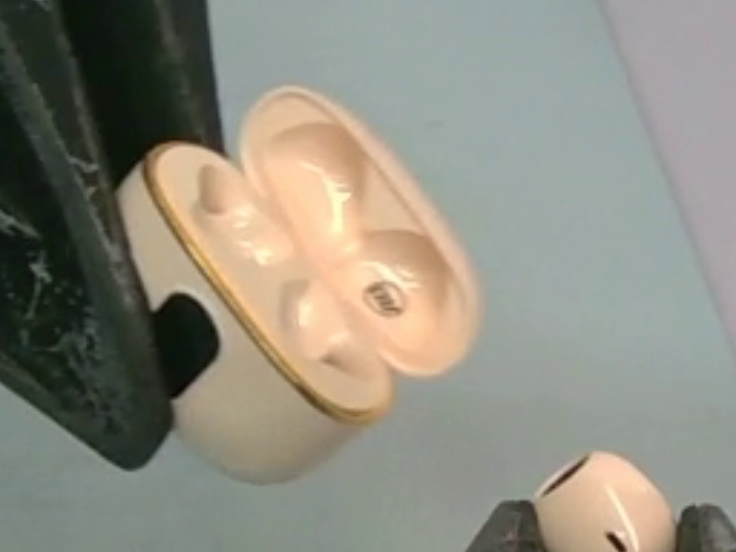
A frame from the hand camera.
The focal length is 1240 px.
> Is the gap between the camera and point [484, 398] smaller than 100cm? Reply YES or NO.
YES
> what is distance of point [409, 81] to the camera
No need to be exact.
approximately 75cm
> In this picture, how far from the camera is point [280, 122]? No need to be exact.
approximately 21cm
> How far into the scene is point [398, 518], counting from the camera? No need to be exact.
approximately 56cm
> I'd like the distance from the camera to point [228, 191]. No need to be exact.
approximately 20cm
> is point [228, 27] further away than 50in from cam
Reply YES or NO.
NO
